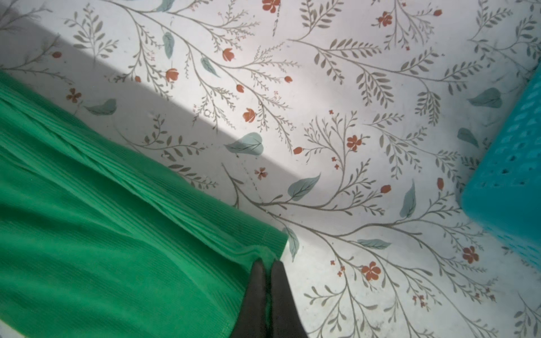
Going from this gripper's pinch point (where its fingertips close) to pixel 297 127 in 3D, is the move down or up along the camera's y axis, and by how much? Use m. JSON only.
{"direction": "up", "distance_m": 0.082}

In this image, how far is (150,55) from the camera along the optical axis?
17.1 cm

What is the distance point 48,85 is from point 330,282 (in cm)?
29.9

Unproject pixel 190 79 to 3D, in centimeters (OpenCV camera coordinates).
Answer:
(-7.1, -7.2, 17.1)

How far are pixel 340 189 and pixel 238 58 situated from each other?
14.4cm

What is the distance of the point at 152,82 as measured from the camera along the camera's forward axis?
0.17m

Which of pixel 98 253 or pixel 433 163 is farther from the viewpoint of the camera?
pixel 433 163

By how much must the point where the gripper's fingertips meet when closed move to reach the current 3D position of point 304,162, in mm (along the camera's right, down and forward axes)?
(33, -52, 76)

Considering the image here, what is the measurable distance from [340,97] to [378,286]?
0.529 feet

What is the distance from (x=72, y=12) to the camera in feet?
0.56

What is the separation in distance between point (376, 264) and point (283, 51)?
19.9 cm

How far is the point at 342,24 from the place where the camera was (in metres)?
0.18

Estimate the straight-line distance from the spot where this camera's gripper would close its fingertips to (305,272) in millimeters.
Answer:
87

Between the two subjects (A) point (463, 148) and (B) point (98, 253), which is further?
(A) point (463, 148)

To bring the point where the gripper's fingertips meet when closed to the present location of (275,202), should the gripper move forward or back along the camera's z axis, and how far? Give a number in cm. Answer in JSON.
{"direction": "forward", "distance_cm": 7.3}

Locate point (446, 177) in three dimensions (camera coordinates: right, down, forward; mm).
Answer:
(162, 11, 172)

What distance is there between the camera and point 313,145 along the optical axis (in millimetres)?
171

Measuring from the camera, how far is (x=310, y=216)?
16.8 cm

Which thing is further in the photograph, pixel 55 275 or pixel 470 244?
pixel 470 244

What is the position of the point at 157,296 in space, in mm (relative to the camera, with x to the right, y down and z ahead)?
(-86, 95, 145)

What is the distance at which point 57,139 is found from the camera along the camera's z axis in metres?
0.14

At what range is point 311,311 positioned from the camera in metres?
0.16

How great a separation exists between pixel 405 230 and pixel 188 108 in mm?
220

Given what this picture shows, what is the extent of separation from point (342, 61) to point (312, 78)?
32 mm

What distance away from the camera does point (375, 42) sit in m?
0.18
